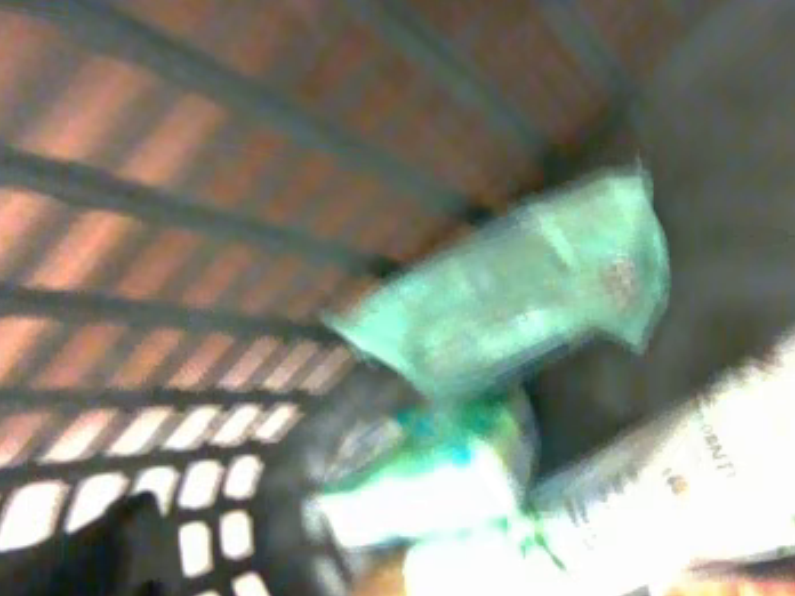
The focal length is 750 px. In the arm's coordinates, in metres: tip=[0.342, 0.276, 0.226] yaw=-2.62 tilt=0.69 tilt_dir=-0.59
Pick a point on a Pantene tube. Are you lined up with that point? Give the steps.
Pantene tube: at (718, 489)
Where the gripper would land if lowered straight down: (680, 428)
Error right in the picture ≈ 0.012 m
Error up in the picture ≈ -0.021 m
Picture right, in the arm's axes = (cos(yaw), sin(yaw)) = (cos(-2.62), sin(-2.62)) = (-0.867, -0.498)
Picture up, in the arm's axes = (-sin(yaw), cos(yaw)) = (0.498, -0.867)
Move = error right · picture right + error up · picture up = 0.012 · (-0.867, -0.498) + (-0.021) · (0.498, -0.867) = (-0.021, 0.012) m
Goal = tip + move = (0.342, 0.276) + (-0.021, 0.012) = (0.321, 0.288) m
Length of the move = √((-0.021)² + 0.012²) = 0.024 m
Lined up (within 0.02 m)? 0.024 ≥ 0.02, so no
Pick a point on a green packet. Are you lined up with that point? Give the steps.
Green packet: at (556, 277)
Where the gripper would land if lowered straight down: (680, 428)
Error right in the picture ≈ -0.036 m
Error up in the picture ≈ 0.052 m
Picture right, in the arm's axes = (cos(yaw), sin(yaw)) = (cos(-2.62), sin(-2.62)) = (-0.867, -0.498)
Picture up, in the arm's axes = (-sin(yaw), cos(yaw)) = (0.498, -0.867)
Move = error right · picture right + error up · picture up = -0.036 · (-0.867, -0.498) + 0.052 · (0.498, -0.867) = (0.057, -0.027) m
Goal = tip + move = (0.342, 0.276) + (0.057, -0.027) = (0.399, 0.249) m
Length of the move = √(0.057² + (-0.027)²) = 0.063 m
Lined up (within 0.02 m)? 0.063 ≥ 0.02, so no
